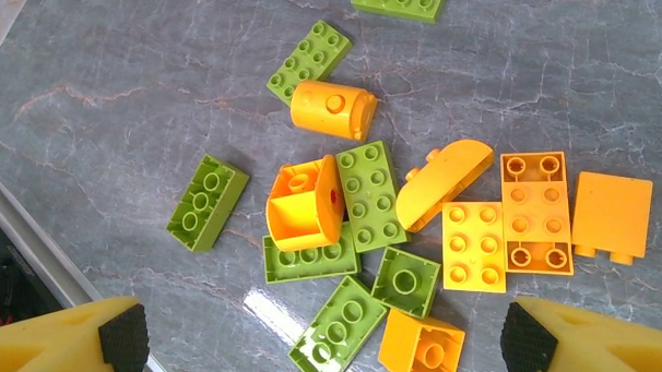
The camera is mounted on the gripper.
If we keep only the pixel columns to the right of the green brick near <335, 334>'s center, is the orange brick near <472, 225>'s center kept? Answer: yes
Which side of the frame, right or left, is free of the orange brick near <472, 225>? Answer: left
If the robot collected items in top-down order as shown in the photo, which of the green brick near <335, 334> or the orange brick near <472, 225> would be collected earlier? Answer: the orange brick
